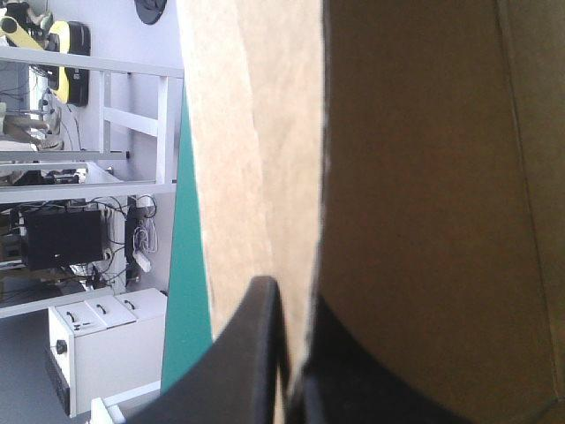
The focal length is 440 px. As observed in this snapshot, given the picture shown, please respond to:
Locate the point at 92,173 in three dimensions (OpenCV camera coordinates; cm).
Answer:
(-78.4, -7.0, 184.6)

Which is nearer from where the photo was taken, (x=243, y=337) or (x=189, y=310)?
(x=243, y=337)

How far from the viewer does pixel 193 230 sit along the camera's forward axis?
0.490 meters

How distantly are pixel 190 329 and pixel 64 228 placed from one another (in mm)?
1424

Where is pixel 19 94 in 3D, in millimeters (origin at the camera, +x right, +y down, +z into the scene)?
(-1587, -590, 2704)

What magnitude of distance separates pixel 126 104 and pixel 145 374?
110.2cm

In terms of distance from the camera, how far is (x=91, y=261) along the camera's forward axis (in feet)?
5.955

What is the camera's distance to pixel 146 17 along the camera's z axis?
5.489 ft

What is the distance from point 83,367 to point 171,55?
1.108m

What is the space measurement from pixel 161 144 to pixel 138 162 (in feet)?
1.502

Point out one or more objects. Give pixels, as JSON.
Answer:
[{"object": "box", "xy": [423, 176]}]

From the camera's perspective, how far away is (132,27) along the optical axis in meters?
1.812

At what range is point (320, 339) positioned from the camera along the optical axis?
0.272 ft

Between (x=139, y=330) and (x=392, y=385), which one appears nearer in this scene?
(x=392, y=385)

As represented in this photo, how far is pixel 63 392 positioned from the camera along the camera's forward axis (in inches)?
58.42

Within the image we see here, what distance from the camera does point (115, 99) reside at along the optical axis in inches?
79.33

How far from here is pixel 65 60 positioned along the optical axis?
127.3 cm

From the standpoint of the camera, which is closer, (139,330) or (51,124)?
(139,330)
